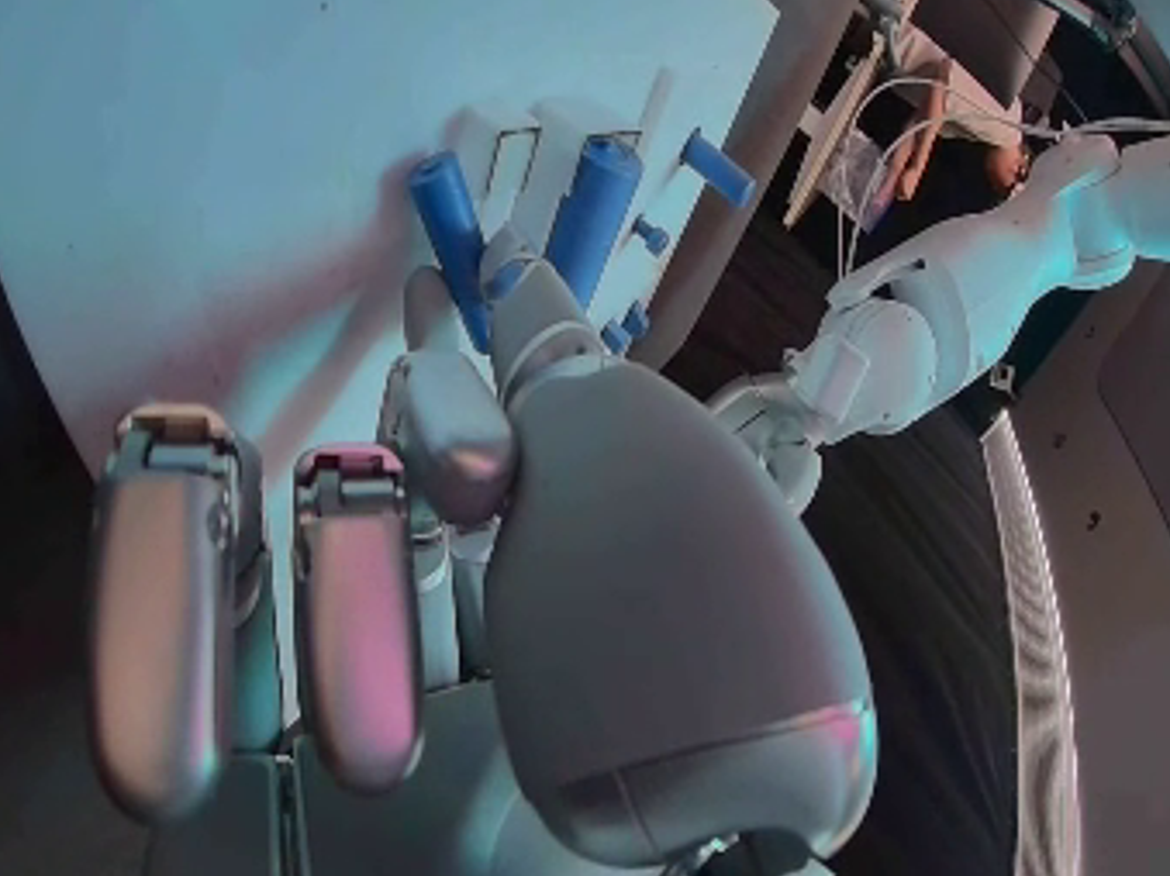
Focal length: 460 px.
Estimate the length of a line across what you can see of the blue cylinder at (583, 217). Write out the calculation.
Actual size ≈ 2.3 cm
Opposite edges: (559, 207), (619, 232)
Apparent size = sqrt((619 - 559)^2 + (232 - 207)^2) = 65 px
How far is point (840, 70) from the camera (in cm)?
116.7
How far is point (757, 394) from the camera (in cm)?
37.3
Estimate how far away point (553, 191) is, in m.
0.145
